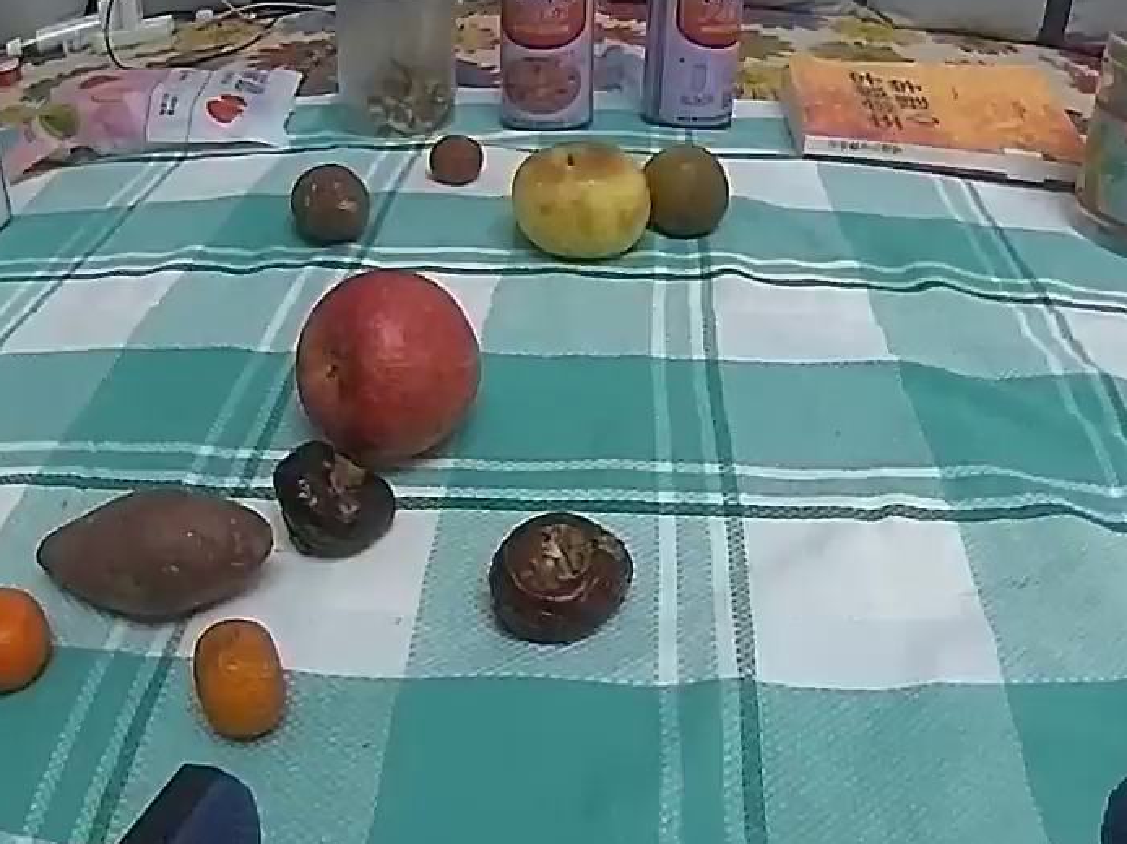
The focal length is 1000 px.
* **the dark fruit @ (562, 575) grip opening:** 40 millimetres
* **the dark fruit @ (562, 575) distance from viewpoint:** 288 millimetres
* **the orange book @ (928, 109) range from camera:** 651 millimetres
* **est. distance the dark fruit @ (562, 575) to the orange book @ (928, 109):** 509 millimetres
